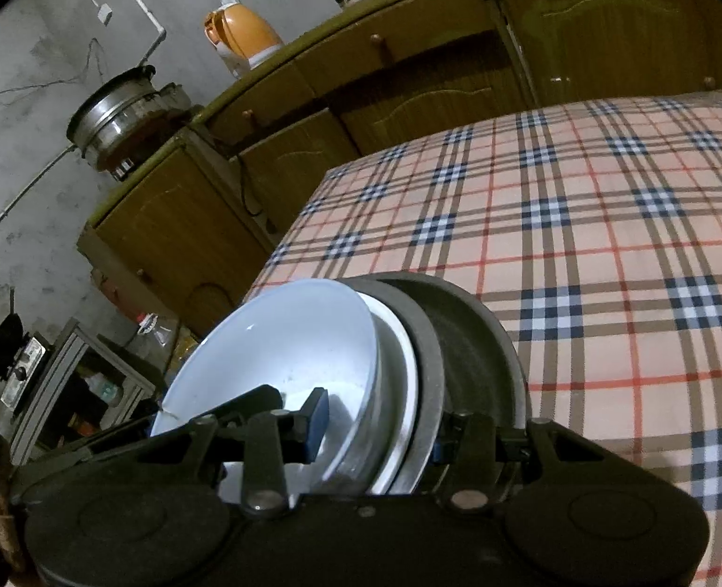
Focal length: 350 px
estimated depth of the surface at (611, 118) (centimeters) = 28.8
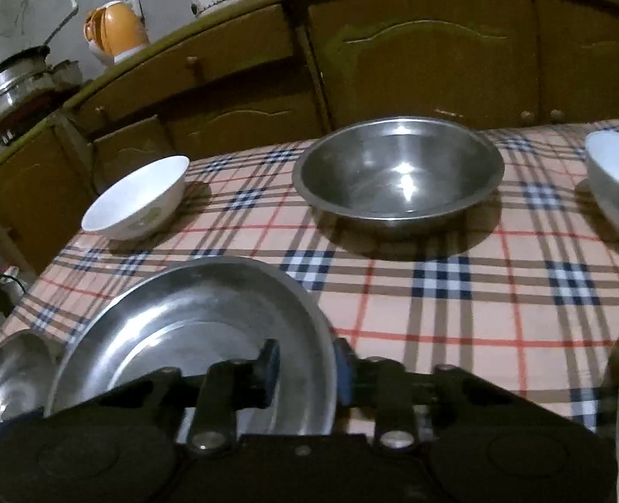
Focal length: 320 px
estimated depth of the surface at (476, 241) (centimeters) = 21.8
